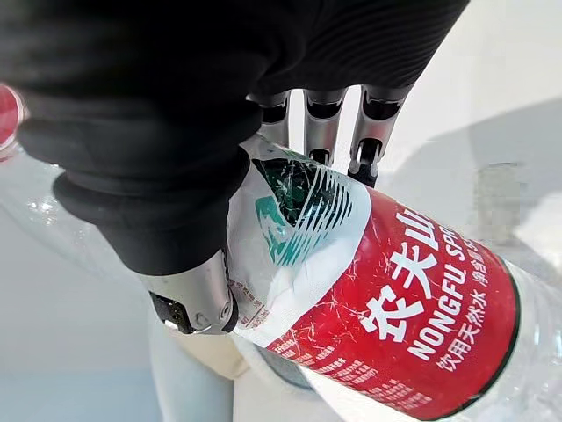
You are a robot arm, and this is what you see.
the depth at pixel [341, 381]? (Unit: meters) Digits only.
0.093

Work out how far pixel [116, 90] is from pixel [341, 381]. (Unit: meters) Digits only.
0.104

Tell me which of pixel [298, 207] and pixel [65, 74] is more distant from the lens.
pixel [298, 207]

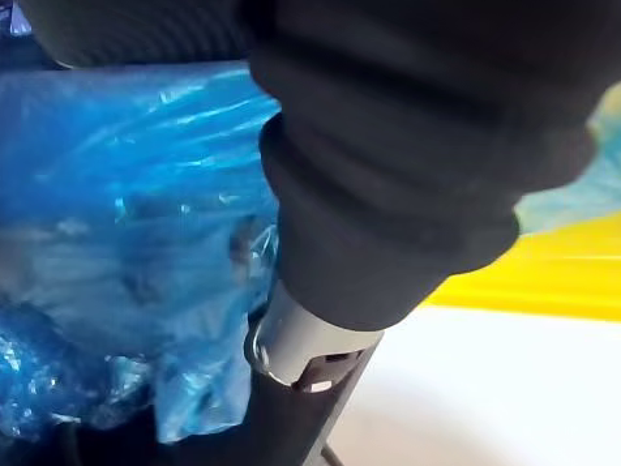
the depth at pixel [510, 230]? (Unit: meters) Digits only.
0.083

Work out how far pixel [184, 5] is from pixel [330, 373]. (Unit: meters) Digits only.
0.115

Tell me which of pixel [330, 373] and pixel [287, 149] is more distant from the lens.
pixel [330, 373]

